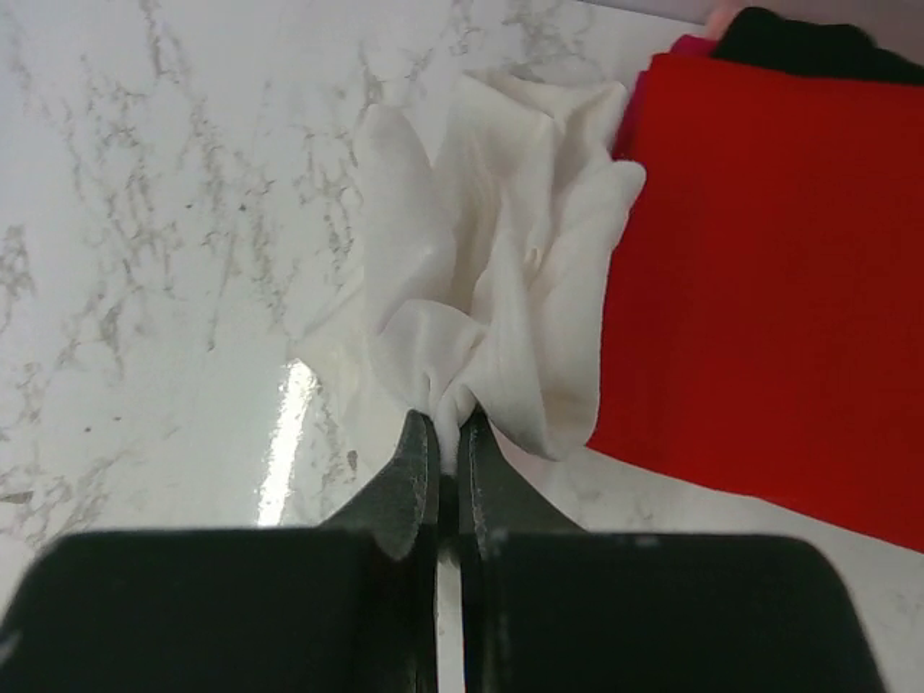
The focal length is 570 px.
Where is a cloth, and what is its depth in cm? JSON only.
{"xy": [761, 371], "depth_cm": 25.2}
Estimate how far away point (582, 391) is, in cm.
14.8
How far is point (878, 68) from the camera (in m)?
0.27
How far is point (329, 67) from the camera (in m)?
0.37
